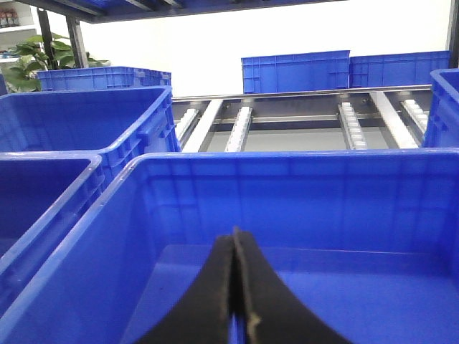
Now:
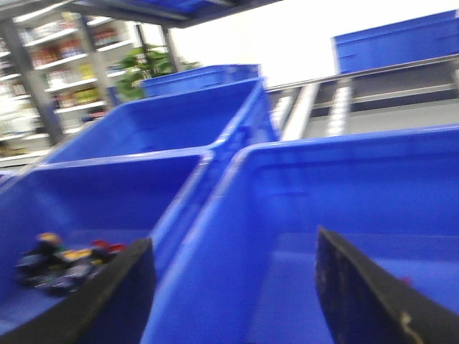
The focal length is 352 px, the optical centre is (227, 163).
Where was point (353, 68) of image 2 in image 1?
[256, 90]
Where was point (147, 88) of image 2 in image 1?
[44, 80]
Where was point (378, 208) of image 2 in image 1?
[259, 223]
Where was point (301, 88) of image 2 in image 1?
[207, 102]
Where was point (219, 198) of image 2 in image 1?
[99, 207]
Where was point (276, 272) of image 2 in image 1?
[158, 286]
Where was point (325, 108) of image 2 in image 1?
[228, 124]
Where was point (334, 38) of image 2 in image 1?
[242, 59]
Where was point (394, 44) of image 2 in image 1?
[293, 73]
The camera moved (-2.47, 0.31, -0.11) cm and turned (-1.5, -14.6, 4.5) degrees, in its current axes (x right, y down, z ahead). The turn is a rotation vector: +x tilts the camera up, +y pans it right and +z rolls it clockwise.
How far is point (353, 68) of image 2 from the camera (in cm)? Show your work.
Same point in image 1: (256, 90)
Lens distortion: small
Corrected for the turn = (256, 90) rotated by (1.5, 14.6, -4.5) degrees = (344, 70)
Shift in x = 344 - 353 = -9 px, too small to triangulate
Depth by eye ~ 140.6 cm
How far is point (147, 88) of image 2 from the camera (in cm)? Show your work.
Same point in image 1: (44, 80)
Lens distortion: small
Corrected for the turn = (44, 80) rotated by (1.5, 14.6, -4.5) degrees = (140, 88)
Shift in x = 140 - 147 = -7 px, too small to triangulate
Depth by eye ~ 179.0 cm
